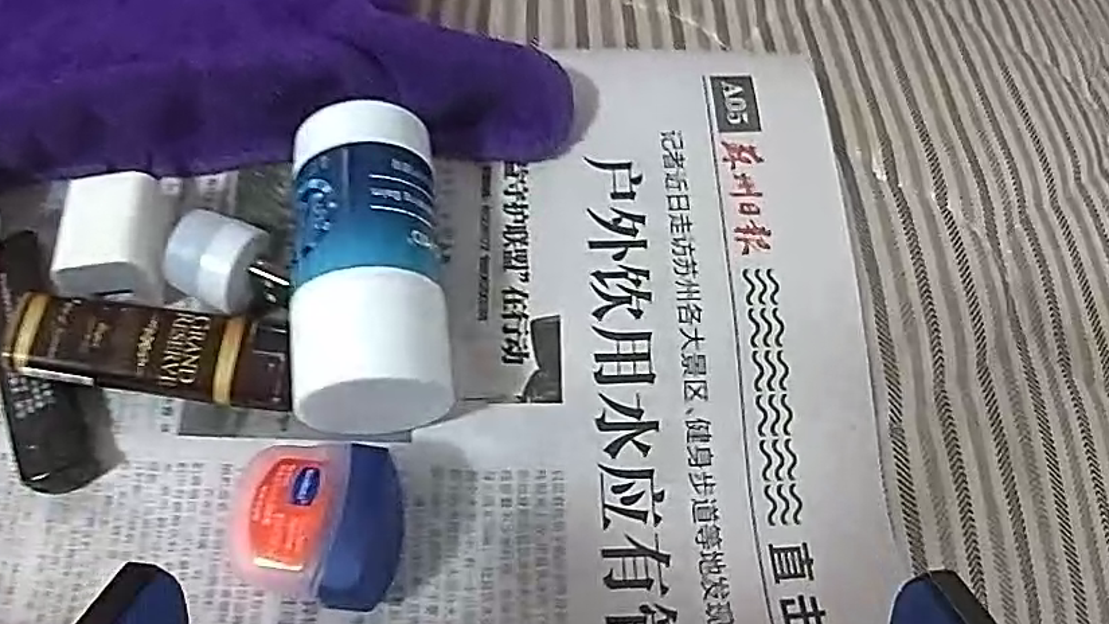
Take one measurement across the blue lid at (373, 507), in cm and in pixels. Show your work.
Actual span ≈ 3.5 cm
Endpoints: (348, 609), (387, 451)
Apparent span = √((387 - 348)² + (609 - 451)²) = 163 px
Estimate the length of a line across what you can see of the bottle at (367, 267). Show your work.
Actual span ≈ 3.4 cm
Endpoints: (291, 271), (440, 264)
Apparent span = √((440 - 291)² + (271 - 264)²) = 149 px
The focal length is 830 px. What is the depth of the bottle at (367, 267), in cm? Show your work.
Distance = focal length × actual span / apparent span = 830 × 3.4 / 149 = 18.9 cm
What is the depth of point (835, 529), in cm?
18.5
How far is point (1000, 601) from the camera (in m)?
0.178
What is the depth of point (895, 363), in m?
0.207
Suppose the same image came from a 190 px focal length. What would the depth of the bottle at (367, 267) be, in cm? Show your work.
Distance = focal length × actual span / apparent span = 190 × 3.4 / 149 = 4.3 cm
